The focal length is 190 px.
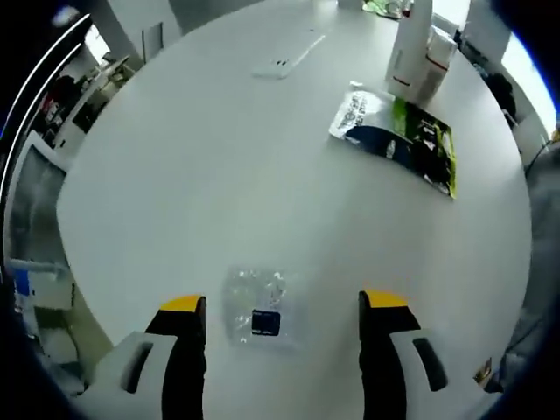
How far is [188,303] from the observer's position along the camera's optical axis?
0.284 ft

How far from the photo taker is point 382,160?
0.15 metres

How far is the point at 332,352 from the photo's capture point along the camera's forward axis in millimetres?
108

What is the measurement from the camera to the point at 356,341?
0.355 feet

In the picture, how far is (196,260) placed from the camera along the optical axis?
0.14 m

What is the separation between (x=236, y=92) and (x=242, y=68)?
67 mm

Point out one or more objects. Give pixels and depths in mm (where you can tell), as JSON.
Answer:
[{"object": "red-banded white bottle", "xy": [439, 63]}, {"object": "round white table", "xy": [192, 175], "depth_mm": 163}, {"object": "white tube", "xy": [409, 39]}, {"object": "dark sachet", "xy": [398, 140], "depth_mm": 151}, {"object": "small clear plastic bag", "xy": [258, 308]}]

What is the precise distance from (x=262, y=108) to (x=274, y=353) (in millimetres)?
232

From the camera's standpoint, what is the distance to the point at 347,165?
15.0 cm

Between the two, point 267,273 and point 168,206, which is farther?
point 168,206

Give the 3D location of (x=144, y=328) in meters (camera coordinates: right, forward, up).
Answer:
(-0.144, 0.122, -0.123)

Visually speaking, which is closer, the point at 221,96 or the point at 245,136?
the point at 245,136

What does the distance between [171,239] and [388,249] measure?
18.5 cm

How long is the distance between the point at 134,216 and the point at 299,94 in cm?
23.4

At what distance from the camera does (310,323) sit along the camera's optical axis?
117 millimetres

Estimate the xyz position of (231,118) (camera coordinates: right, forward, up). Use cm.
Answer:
(-5.7, 18.0, 10.0)

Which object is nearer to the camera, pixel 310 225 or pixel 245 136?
pixel 310 225

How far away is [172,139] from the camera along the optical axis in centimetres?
18.3
